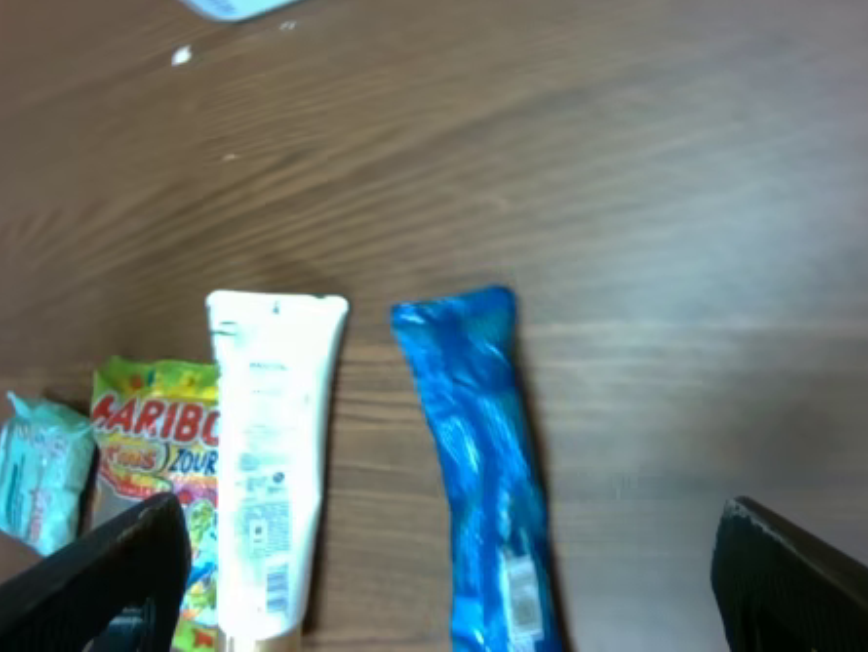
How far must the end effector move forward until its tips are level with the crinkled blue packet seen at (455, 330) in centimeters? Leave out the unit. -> 21
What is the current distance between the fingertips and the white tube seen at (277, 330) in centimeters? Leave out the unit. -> 28
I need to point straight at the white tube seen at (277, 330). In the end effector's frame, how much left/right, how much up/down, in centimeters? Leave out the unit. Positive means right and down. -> [-10, 9]
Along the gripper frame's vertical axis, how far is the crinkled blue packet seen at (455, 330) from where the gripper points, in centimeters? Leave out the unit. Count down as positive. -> 7
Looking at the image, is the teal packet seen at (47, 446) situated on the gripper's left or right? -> left
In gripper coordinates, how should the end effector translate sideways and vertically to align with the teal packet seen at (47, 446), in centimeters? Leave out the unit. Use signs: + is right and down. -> [-28, 20]
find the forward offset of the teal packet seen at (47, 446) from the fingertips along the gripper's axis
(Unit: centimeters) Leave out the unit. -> 28
